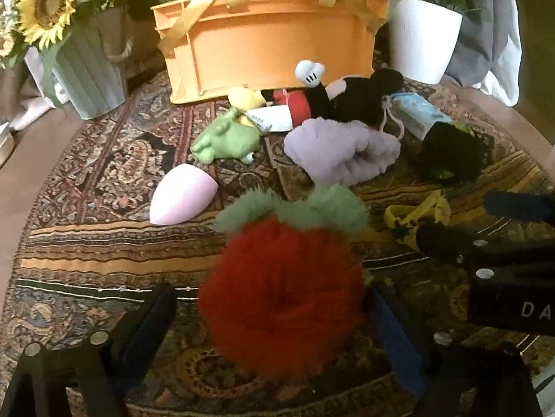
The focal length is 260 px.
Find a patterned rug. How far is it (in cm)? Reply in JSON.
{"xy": [90, 253], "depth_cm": 17.4}
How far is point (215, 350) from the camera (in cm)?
13.1
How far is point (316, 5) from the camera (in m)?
0.231
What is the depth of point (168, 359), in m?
0.126
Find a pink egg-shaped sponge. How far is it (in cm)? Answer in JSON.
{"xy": [185, 191], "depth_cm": 17.3}
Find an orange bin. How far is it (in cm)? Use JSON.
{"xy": [250, 38], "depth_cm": 26.4}
